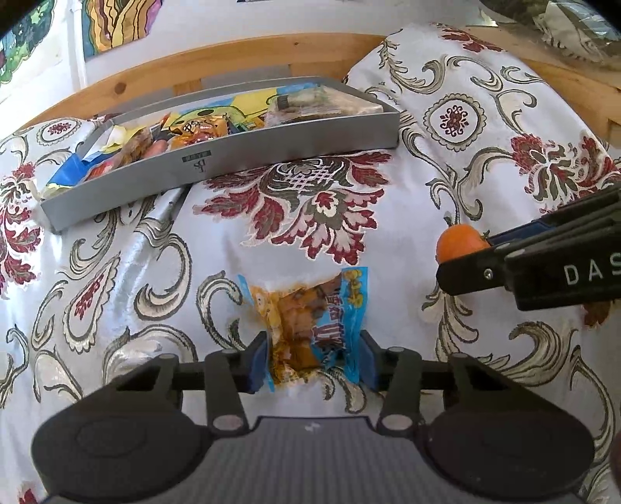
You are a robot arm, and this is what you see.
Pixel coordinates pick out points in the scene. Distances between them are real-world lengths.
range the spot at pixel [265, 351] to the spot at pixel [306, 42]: 0.460 m
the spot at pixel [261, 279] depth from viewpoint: 0.179 m
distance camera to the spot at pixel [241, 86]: 0.375 m
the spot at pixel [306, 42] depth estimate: 0.354 m
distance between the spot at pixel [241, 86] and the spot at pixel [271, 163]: 0.255 m
